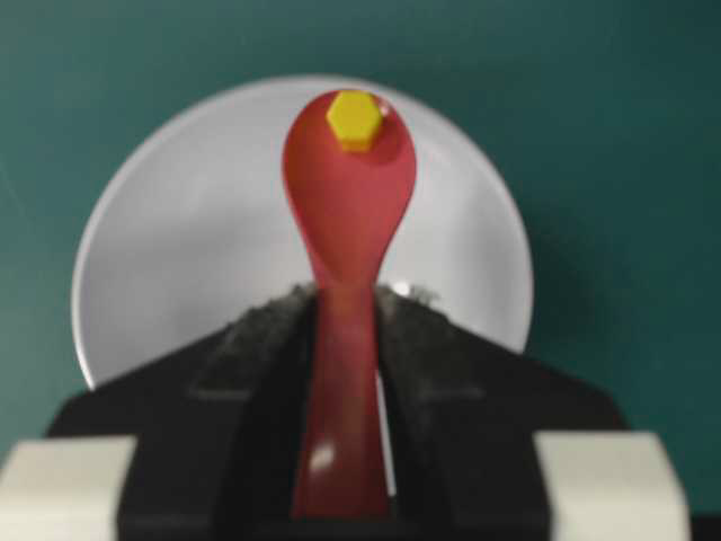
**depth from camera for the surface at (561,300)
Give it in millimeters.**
About 309 mm

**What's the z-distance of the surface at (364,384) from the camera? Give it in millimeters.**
About 154 mm

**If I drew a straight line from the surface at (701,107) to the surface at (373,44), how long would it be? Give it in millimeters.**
About 158 mm

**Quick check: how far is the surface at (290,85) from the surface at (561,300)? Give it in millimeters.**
About 142 mm

